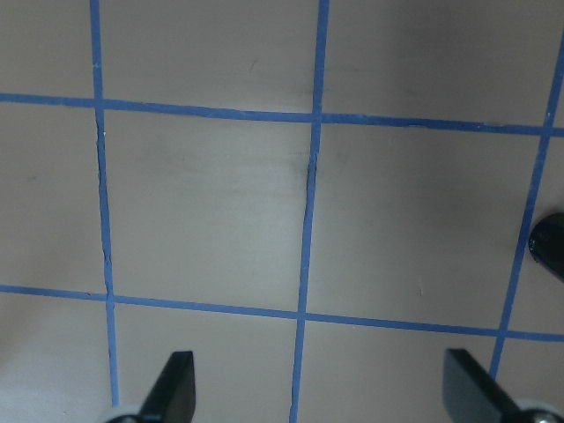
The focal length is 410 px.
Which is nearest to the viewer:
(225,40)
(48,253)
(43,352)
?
(225,40)

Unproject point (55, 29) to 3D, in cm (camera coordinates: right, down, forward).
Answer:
(-24.6, -19.4, 43.3)

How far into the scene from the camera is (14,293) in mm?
521

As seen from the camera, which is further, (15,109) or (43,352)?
(43,352)

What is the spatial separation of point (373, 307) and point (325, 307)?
0.06 meters

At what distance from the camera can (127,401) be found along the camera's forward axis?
552mm

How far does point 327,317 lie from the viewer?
498 millimetres

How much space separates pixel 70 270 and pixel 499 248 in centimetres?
51.1

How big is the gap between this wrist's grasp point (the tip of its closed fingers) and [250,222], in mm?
320

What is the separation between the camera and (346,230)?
468 mm

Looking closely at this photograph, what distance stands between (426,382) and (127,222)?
417 mm

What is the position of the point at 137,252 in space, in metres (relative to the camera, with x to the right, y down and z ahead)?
(-0.180, 0.051, 0.493)

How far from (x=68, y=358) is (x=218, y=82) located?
1.349 ft

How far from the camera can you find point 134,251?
0.49m

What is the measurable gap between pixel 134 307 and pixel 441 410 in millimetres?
412

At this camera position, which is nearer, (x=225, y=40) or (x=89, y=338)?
(x=225, y=40)

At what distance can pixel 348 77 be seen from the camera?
0.42 meters

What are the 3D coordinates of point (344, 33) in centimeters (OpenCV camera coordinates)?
(5.9, -18.1, 41.4)

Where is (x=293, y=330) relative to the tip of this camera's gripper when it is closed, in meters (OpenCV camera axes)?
(-0.002, 0.091, 0.345)

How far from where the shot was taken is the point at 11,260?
508mm

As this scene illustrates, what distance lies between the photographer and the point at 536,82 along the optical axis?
1.356 feet

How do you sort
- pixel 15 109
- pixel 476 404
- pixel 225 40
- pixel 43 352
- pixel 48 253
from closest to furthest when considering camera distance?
pixel 476 404 → pixel 225 40 → pixel 15 109 → pixel 48 253 → pixel 43 352

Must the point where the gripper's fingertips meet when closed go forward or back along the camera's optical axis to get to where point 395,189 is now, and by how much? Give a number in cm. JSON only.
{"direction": "forward", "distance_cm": 29.1}

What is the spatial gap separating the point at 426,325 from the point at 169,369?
1.394 ft

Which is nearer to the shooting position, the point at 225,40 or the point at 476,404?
the point at 476,404

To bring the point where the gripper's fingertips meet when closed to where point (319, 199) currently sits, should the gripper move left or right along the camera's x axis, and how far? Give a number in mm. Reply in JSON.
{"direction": "right", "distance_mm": 26}

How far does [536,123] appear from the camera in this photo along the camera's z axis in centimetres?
42.3
